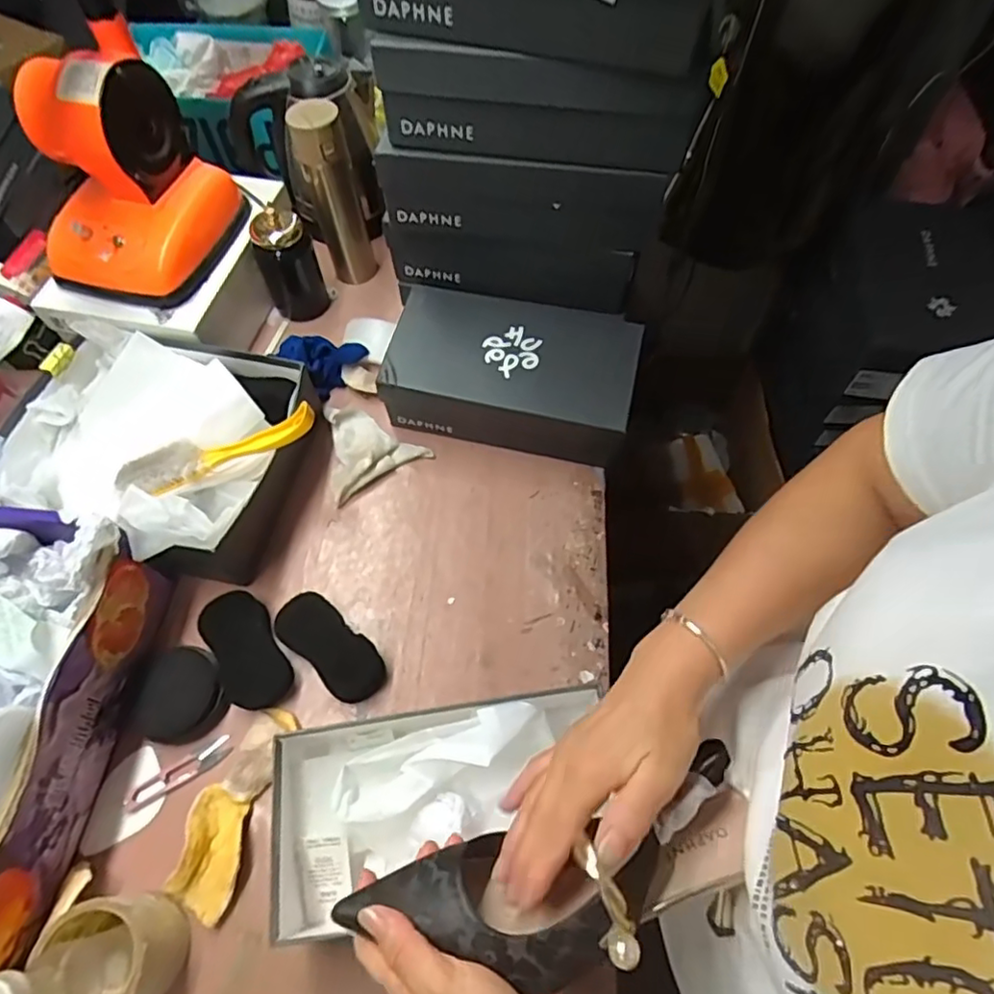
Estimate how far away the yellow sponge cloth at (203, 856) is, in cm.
56.7
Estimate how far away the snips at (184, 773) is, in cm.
60.9
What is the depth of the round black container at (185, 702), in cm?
61.5
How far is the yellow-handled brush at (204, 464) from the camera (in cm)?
67.1
